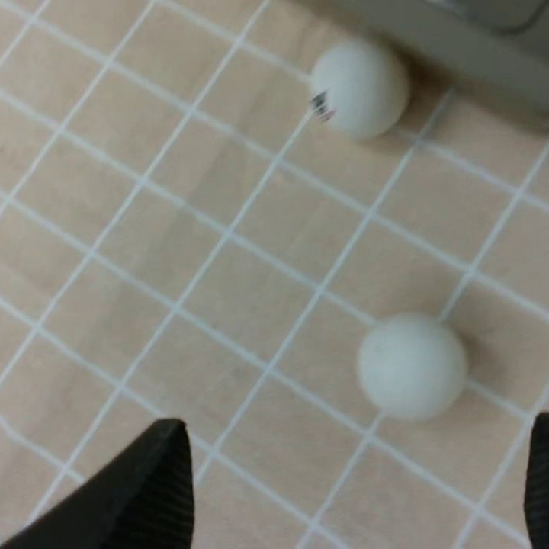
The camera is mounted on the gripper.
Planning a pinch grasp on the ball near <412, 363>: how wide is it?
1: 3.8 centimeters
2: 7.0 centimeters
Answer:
1
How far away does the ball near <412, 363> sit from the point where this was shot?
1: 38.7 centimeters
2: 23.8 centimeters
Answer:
2
